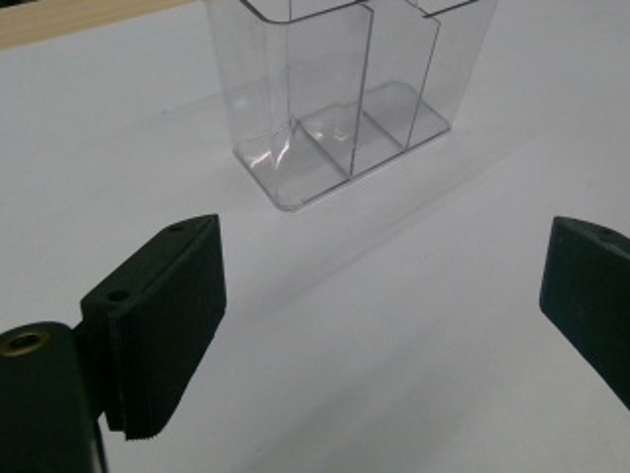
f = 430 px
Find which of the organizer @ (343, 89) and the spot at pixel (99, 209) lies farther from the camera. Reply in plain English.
Of the organizer @ (343, 89) and the spot at pixel (99, 209), the more remote from the camera is the spot at pixel (99, 209).
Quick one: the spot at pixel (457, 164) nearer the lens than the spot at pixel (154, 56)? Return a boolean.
true
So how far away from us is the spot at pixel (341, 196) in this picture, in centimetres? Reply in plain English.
From the lens, the spot at pixel (341, 196) is about 23.3 cm away.
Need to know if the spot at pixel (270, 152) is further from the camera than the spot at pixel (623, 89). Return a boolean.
false
